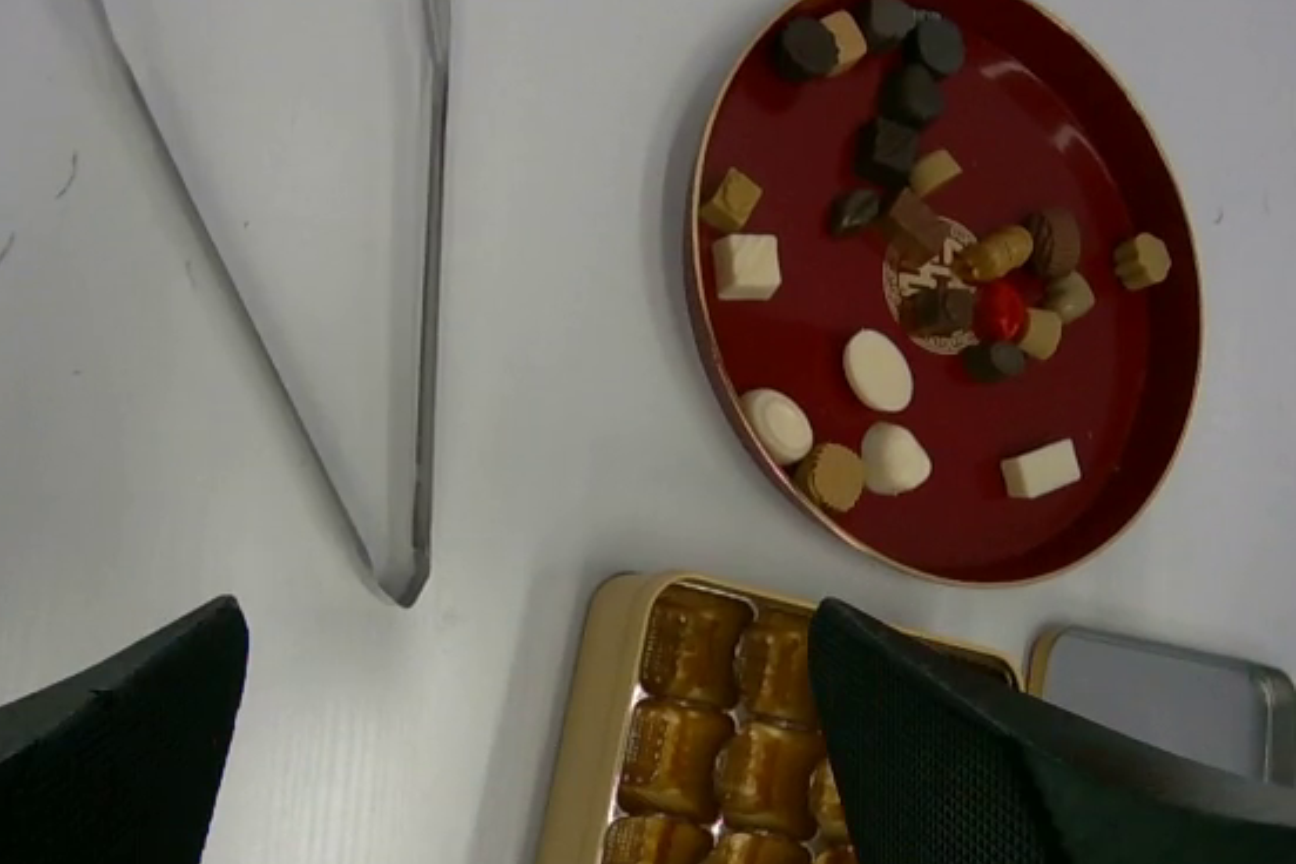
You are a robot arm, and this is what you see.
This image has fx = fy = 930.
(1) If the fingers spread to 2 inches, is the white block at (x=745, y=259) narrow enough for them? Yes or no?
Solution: yes
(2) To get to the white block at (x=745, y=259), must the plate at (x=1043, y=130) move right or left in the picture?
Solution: left
